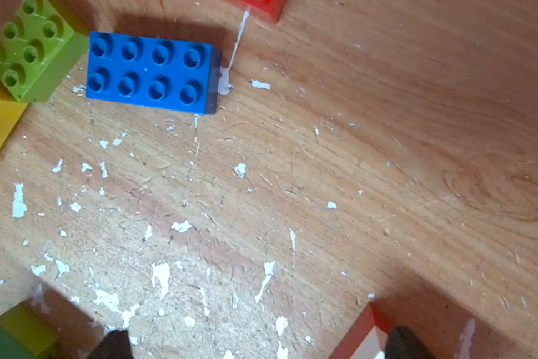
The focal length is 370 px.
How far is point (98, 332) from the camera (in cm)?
22.1
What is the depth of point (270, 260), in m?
0.20
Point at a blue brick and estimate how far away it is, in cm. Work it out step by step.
Pixel: (140, 71)
Endpoints: (88, 66), (217, 80)
Size in pixels = √((217 - 88)² + (80 - 66)²) = 130 px
Real size ≈ 6.8 cm
Distance = focal length · real size / size in pixels = 370 · 6.8 / 130 = 19.4 cm
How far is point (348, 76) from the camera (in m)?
0.19
